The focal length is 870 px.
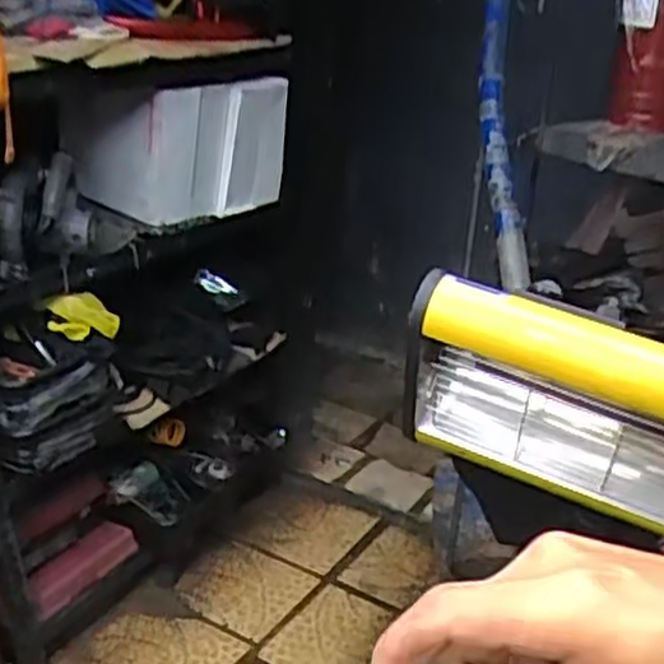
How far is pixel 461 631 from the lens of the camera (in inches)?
10.45

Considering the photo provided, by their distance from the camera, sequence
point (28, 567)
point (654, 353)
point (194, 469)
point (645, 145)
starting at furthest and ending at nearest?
point (194, 469) → point (28, 567) → point (645, 145) → point (654, 353)

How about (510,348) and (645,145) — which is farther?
(645,145)

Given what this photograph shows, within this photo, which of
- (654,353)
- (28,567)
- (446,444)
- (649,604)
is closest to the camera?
(649,604)

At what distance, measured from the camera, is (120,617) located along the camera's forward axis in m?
1.837

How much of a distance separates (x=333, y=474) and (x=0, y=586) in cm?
99.7

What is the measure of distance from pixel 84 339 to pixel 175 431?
17.30 inches

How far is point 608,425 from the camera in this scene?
28.80 inches

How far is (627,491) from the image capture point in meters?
0.776

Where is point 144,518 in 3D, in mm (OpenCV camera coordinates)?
(-406, 403, 1855)

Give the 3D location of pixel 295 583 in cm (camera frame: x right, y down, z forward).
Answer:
(-8.6, 58.5, 197.8)

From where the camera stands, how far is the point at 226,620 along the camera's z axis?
185.7 cm

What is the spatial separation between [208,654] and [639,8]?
145.2 centimetres

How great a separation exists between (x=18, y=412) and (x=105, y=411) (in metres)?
0.198

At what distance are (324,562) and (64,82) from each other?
47.16 inches

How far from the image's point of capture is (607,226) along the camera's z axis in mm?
1760

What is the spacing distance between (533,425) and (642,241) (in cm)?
165.8

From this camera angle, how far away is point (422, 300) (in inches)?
30.88

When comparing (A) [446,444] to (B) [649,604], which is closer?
(B) [649,604]

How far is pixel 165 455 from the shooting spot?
193.4 centimetres

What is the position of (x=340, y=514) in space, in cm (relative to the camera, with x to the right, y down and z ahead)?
(2.4, 47.6, 223.8)

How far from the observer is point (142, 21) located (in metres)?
1.631

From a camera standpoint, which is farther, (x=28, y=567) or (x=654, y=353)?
(x=28, y=567)
